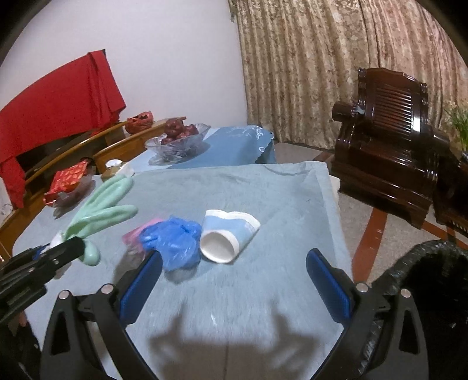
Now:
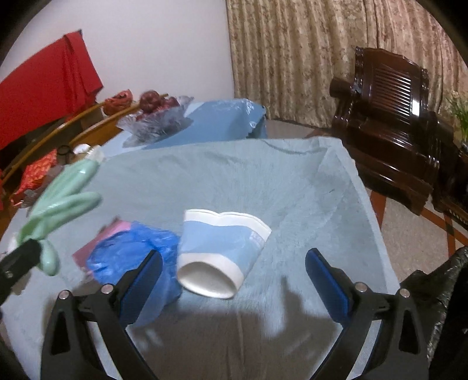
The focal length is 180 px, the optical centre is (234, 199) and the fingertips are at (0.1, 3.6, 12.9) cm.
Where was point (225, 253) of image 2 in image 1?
[230, 230]
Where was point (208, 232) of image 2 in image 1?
[220, 222]
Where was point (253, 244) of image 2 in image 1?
[247, 230]
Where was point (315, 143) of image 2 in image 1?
[302, 166]
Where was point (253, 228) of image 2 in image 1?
[248, 220]
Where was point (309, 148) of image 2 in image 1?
[297, 171]
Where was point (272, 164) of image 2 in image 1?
[267, 182]
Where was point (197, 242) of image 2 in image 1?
[213, 227]
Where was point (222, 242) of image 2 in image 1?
[228, 226]
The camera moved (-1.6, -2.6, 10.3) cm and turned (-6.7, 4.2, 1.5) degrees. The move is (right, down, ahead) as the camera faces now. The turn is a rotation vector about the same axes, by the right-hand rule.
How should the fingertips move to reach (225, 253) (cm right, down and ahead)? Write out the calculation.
Match in image 1: (230, 230)
Lens distortion: small
With the camera's turn undone = (230, 230) rotated by (6.7, -4.2, -1.5) degrees = (217, 209)
Parallax in y = 209 − 253 = -44 px
Pixels from centre = 209 − 199 = 10 px
Depth = (focal length × move down − pixels from centre × move ahead) / parallax = (180 × (-2.6) − 10 × 10.3) / (-44) = (-468 − 103) / (-44) = -571 / (-44) = 13.0 cm
Right of the camera = (x − centre x) × depth / focal length = (225 − 234) × 13.0 / 180 = -0.7 cm
Down from the camera = (y − centre y) × depth / focal length = (253 − 199) × 13.0 / 180 = 3.9 cm
From the fingertips = (right, down, depth) − fingertips = (-0.7, 3.9, 13.0) − (0.1, 3.6, 12.9) = (-0.8, 0.3, 0.1) cm
Between the fingers? yes
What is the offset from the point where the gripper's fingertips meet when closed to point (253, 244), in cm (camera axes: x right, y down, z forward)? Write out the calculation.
Match in image 1: (247, 230)
Lens distortion: small
With the camera's turn undone = (247, 230) rotated by (6.7, -4.2, -1.5) degrees = (234, 208)
Parallax in y = 208 − 244 = -36 px
Pixels from centre = 208 − 199 = 9 px
Depth = (focal length × move down − pixels from centre × move ahead) / parallax = (180 × (-2.6) − 9 × 10.3) / (-36) = (-468 − 92.7) / (-36) = -560.7 / (-36) = 15.6 cm
Right of the camera ≈ 1.7 cm
Down from the camera ≈ 4.1 cm
From the fingertips = (right, down, depth) − fingertips = (1.7, 4.1, 15.6) − (0.1, 3.6, 12.9) = (1.6, 0.5, 2.7) cm
Between the fingers? no
